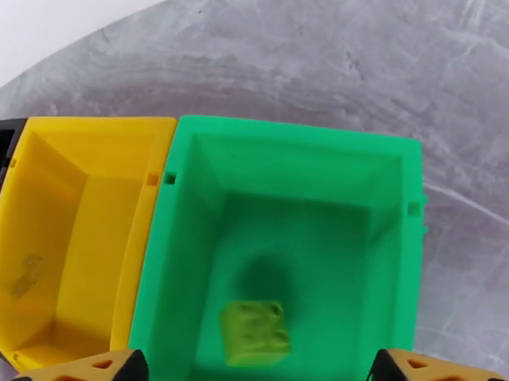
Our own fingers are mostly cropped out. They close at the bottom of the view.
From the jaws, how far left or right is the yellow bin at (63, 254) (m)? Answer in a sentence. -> Compared with the fingertips, the yellow bin at (63, 254) sits off to the side by 0.150m to the left.
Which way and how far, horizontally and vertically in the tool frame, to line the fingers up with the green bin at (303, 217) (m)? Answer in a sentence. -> In the tool frame, pointing the fingers straight at the green bin at (303, 217) calls for a shift of 0.028m to the right and 0.026m down.
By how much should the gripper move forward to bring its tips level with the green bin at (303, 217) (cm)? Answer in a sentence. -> Moving straight along its axis, the tool tip reaches the level of the green bin at (303, 217) after 13.2cm.
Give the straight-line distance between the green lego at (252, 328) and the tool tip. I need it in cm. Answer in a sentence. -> The distance separating the green lego at (252, 328) from the fingertips is 7.8cm.
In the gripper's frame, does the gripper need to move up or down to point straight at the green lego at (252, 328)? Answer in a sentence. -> In the gripper's own frame, the vertical direction toward the green lego at (252, 328) is down.
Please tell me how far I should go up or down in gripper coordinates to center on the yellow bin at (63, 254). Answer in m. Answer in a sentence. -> The up/down offset of the yellow bin at (63, 254) from the tool axis, in the gripper frame, is 0.058m down.
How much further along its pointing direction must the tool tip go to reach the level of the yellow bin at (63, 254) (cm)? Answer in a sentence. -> Measured along the approach axis, the fingertips are short of the yellow bin at (63, 254) by 12.8cm.
